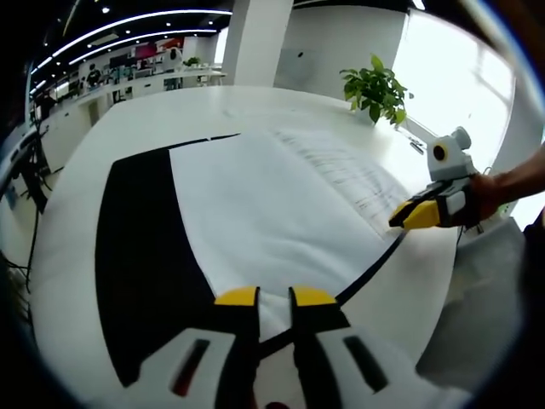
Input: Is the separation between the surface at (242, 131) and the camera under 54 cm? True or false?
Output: true
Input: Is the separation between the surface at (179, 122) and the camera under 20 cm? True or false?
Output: false
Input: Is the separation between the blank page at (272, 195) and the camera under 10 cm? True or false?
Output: false
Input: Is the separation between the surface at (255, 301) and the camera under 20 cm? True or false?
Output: true
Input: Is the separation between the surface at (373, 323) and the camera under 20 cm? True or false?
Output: true
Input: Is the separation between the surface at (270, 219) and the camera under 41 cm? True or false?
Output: true
